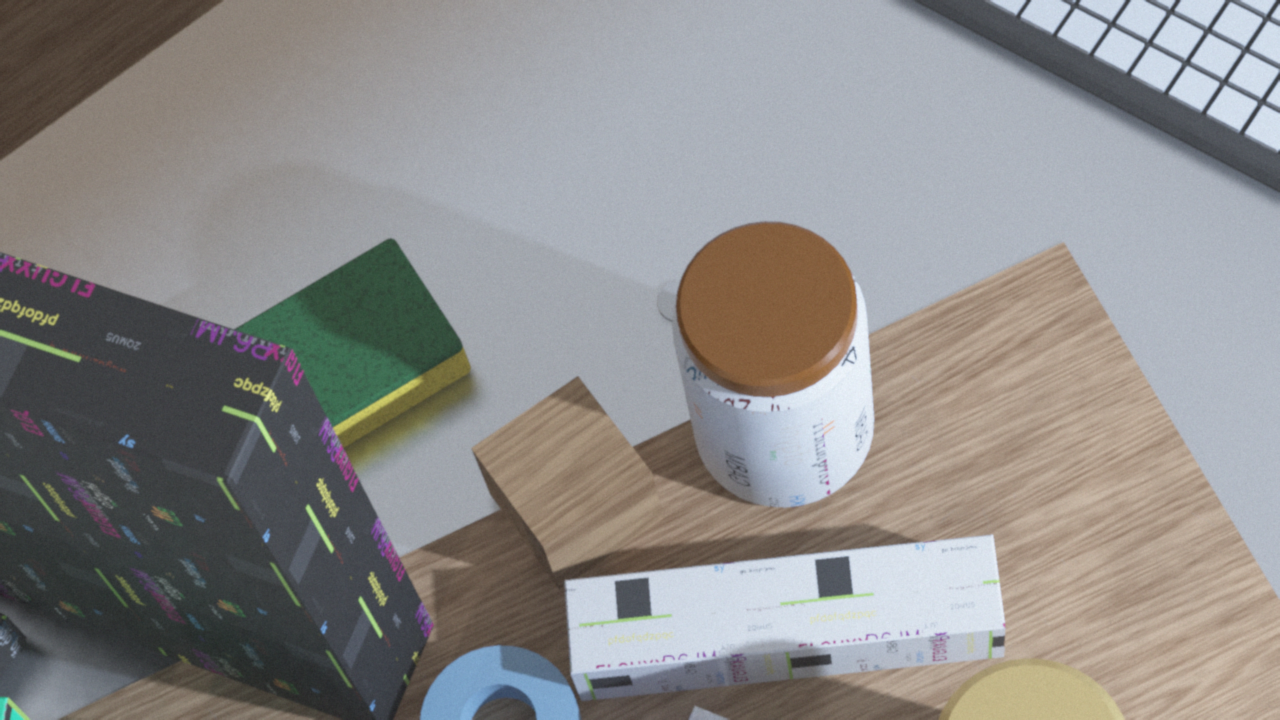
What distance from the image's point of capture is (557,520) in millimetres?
1210

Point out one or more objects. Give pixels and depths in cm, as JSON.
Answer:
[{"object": "box", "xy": [785, 618], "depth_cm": 119.9}, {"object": "sponge", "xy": [367, 340], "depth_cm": 128.0}]

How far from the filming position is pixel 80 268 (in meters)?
1.342

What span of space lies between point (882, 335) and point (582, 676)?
0.683 ft

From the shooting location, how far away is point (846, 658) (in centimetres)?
120.9

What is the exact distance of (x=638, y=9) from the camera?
136.7cm

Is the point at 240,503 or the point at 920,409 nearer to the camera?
the point at 240,503

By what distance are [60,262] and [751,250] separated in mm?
357

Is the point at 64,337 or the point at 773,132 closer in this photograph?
the point at 64,337

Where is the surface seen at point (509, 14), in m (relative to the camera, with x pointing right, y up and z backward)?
(-0.061, 0.161, -1.373)

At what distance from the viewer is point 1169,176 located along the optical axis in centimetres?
130.6

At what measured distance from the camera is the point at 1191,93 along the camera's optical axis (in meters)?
1.303

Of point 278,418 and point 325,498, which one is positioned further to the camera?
point 325,498

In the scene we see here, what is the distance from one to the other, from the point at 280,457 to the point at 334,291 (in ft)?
0.947

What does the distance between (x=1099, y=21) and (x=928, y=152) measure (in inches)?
3.79

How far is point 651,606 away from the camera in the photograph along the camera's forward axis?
47.53 inches

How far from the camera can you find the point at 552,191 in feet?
4.376

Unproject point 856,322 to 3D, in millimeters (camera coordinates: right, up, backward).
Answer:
(85, 15, -1156)
